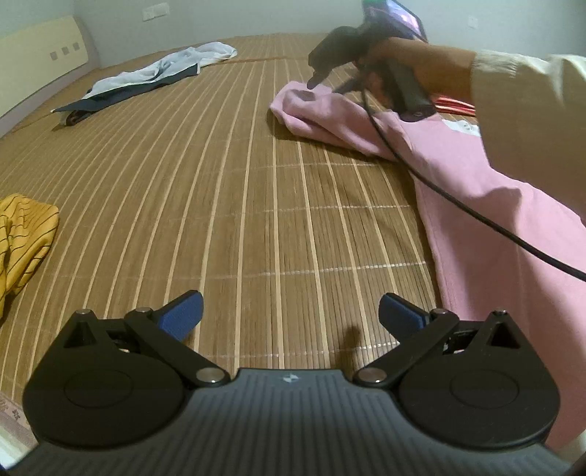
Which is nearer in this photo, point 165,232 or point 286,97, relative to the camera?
point 165,232

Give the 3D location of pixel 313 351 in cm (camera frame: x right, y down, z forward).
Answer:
(1.3, 7.7, 16.3)

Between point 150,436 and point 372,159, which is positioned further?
point 372,159

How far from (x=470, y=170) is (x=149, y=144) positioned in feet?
1.432

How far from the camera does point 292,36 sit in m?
1.157

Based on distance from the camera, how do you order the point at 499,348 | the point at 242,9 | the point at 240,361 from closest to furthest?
the point at 499,348, the point at 240,361, the point at 242,9

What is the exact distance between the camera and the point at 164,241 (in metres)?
0.227

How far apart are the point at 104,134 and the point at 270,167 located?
37.4 cm

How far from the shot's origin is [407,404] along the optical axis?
0.153ft

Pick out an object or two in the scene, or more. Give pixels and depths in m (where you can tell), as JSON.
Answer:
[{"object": "yellow striped garment", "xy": [22, 238]}, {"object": "headboard", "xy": [40, 59]}, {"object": "bamboo mat", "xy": [238, 220], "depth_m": 0.241}, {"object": "pink garment", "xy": [482, 256], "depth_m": 0.197}, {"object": "black cable", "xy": [458, 205]}]

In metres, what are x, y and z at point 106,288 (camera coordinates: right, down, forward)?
(-0.161, 0.050, 0.194)

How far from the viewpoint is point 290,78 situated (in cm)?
53.6

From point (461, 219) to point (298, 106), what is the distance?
0.223 m

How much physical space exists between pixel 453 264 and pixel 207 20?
181.9 cm

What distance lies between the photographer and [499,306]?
0.164 meters

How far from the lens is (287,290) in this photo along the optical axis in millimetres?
193

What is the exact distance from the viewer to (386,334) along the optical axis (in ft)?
0.549

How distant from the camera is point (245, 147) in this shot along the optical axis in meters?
0.325
